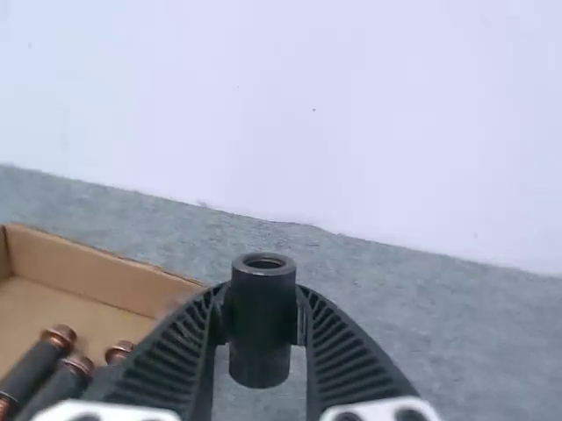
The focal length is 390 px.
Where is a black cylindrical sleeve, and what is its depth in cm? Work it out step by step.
Pixel: (262, 290)
Endpoints: (223, 320), (297, 320)
Apparent span = 297 - 223 = 74 px
True span ≈ 2.1 cm
Distance from the camera = focal length × true span / apparent span = 390 × 2.1 / 74 = 11.1 cm
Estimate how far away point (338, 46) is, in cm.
37.4
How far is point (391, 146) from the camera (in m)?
0.429
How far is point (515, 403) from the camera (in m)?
0.288
